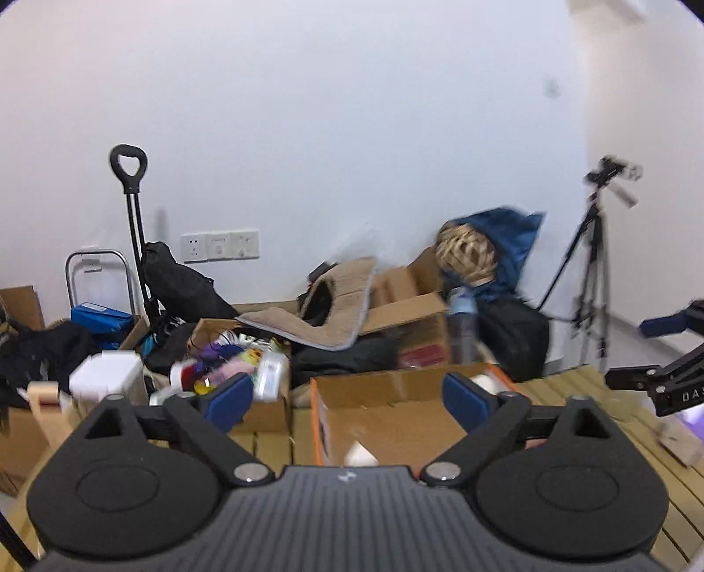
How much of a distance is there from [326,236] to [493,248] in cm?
52.9

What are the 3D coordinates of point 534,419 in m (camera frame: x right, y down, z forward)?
(0.055, 0.037, 0.082)

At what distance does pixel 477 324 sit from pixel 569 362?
1071 millimetres

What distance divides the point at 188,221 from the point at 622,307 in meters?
2.071

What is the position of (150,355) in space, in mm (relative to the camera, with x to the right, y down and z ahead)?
(-440, 134, 623)

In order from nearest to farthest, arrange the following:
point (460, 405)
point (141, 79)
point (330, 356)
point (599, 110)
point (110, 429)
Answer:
point (110, 429) < point (460, 405) < point (330, 356) < point (141, 79) < point (599, 110)

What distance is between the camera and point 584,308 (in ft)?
3.433

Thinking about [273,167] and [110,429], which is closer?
[110,429]

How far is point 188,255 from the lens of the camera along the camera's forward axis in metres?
0.974

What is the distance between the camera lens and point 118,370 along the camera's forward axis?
1.401 feet

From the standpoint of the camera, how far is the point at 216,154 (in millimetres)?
893

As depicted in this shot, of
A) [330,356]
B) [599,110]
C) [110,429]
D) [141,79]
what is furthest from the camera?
[599,110]

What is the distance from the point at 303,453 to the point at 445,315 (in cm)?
46.9

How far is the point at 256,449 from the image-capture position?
1.493 ft

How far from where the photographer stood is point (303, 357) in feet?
2.038

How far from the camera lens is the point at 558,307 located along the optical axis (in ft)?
4.227

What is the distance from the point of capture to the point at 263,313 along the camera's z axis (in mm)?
711

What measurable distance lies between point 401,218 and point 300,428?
76.6 centimetres

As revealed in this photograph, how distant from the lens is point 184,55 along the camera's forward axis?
75.3 cm

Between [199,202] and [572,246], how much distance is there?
125.5cm

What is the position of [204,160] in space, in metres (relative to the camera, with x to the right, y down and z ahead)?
(-0.449, -0.420, 0.891)

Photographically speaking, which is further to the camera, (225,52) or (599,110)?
(599,110)
